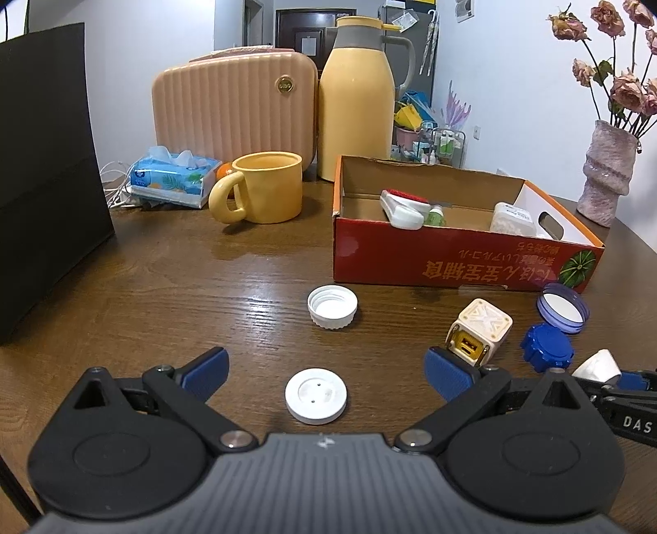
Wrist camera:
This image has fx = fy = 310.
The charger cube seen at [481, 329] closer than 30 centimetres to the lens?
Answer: Yes.
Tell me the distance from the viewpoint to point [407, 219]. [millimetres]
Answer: Approximately 229 millimetres.
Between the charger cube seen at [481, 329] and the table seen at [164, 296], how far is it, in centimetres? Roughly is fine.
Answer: Approximately 29 centimetres.
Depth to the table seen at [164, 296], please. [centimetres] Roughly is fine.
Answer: Approximately 27 centimetres.
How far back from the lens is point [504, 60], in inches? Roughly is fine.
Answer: Approximately 46 inches.
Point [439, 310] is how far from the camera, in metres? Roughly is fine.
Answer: Approximately 0.27 metres.
